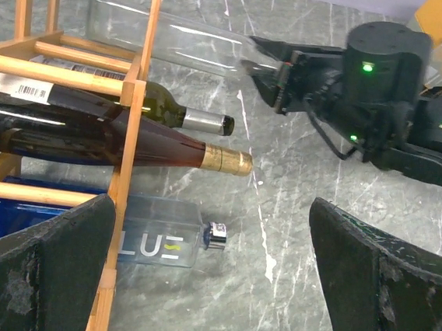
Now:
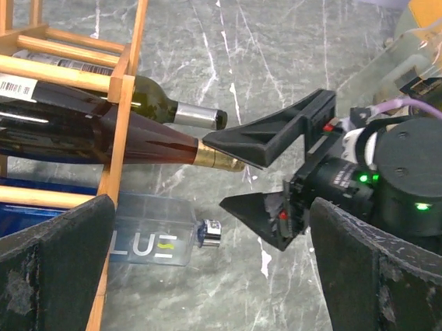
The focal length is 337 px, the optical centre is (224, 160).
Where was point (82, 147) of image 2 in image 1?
[93, 149]
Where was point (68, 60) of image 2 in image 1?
[81, 66]
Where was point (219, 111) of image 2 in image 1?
[226, 117]
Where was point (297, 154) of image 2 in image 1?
[303, 160]
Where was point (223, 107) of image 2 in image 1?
[231, 113]
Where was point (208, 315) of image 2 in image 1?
[213, 318]
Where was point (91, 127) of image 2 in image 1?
[102, 130]
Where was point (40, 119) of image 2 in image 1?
[54, 121]
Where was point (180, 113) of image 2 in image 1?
[188, 118]
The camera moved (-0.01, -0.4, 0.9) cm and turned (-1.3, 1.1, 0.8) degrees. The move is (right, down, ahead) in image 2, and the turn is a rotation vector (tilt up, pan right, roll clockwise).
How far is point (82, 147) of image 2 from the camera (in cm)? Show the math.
Match in image 1: (93, 149)
Lens distortion: small
With the camera's turn undone = (93, 149) rotated by (1.3, -1.1, -0.8) degrees = (85, 143)
Disparity in y = 143 − 147 = -4 px, too small to triangulate
Depth by eye ≈ 30.9 cm
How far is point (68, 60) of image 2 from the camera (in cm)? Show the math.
Match in image 1: (81, 66)
Lens distortion: small
With the camera's turn undone = (81, 66) rotated by (1.3, -1.1, -0.8) degrees = (71, 59)
Disparity in x = 71 − 68 = 3 px, too small to triangulate
Depth by eye ≈ 35.3 cm
